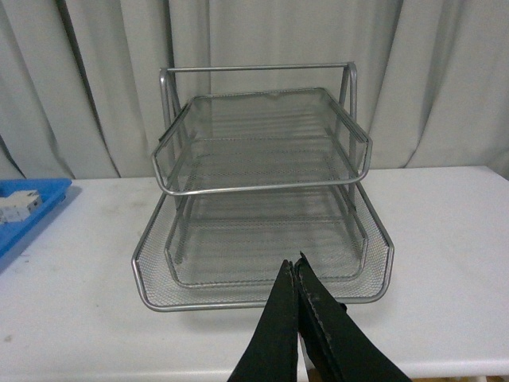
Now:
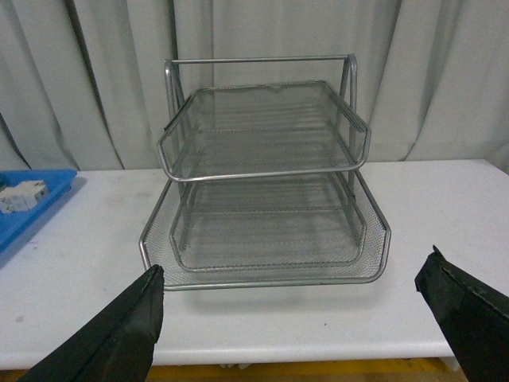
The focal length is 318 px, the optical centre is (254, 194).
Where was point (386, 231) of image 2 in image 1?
[388, 248]
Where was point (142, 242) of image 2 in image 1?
[135, 260]
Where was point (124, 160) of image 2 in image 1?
[120, 168]
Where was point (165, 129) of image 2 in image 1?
[160, 140]
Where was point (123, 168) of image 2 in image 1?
[119, 176]
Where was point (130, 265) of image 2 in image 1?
[124, 279]
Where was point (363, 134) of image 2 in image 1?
[364, 144]
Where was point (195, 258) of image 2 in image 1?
[191, 273]
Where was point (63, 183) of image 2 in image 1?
[57, 193]
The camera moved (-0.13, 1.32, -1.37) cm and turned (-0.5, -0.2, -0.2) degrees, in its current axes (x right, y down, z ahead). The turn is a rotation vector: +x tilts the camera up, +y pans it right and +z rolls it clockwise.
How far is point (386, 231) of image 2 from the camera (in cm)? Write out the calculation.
Match in image 1: (388, 248)
Lens distortion: small
Without the rotation = (388, 248) rotated by (0.5, 0.2, 0.2) degrees = (389, 246)
Disparity in y = 246 - 231 = 15 px
Pixels from centre = 246 - 194 = 52 px
Depth = (focal length * move down - pixels from centre * move ahead) / disparity = (318 * 1.32 - 52 * (-1.37)) / 15 = (419.76 - (-71.24)) / 15 = 491 / 15 = 32.7 cm
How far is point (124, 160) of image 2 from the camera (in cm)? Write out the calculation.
Match in image 1: (120, 168)
Lens distortion: small
Without the rotation = (120, 168) rotated by (0.5, 0.2, 0.2) degrees = (121, 165)
Disparity in y = 165 - 160 = 5 px, too small to triangulate
Estimated depth ≈ 73.5 cm
